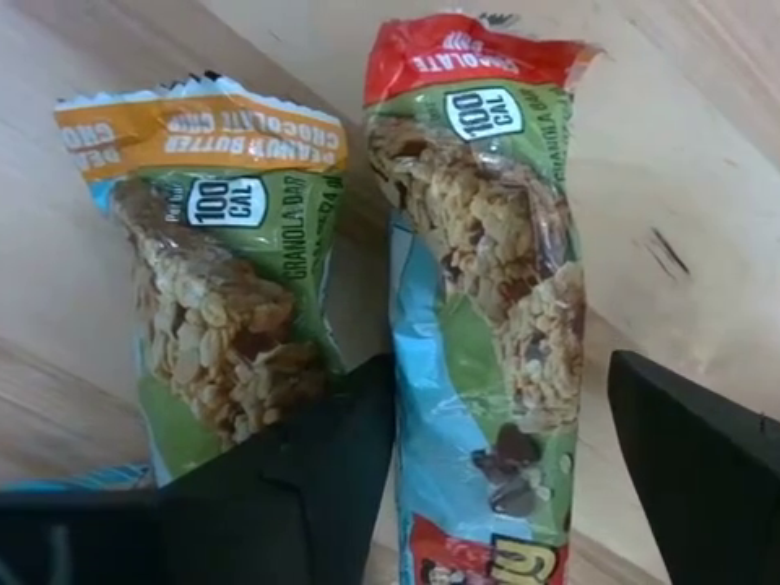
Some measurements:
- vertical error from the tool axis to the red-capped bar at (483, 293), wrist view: Up by 28 millimetres
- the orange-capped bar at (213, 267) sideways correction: Left by 47 millimetres
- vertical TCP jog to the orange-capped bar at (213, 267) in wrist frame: Up by 32 millimetres
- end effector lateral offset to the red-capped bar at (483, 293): Left by 8 millimetres
